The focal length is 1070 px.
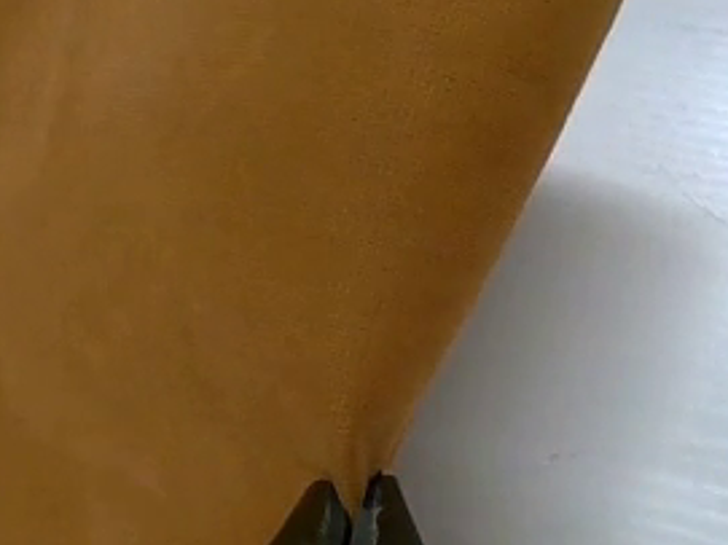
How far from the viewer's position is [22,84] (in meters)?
0.274

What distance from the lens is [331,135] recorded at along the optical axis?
0.181m

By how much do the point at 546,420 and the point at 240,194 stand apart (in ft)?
0.298

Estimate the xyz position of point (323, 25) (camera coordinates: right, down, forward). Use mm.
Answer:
(-7, -41, 183)

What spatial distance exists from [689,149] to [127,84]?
12.1 cm

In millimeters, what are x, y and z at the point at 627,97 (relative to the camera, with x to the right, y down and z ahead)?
(59, -39, 240)

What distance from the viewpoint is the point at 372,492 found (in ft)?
0.443

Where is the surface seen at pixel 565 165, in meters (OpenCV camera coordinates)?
(0.046, -0.024, 0.244)

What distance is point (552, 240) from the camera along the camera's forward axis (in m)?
0.244

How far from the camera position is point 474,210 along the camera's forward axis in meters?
0.166

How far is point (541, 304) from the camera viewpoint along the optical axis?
0.243 meters

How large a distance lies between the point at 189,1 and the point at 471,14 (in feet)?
0.226

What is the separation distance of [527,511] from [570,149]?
0.083 meters

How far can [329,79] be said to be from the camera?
0.182m

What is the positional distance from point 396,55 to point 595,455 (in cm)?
10.7

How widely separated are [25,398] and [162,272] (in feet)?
0.215

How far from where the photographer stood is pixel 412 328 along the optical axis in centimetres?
16.5

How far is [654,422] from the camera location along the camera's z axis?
228mm
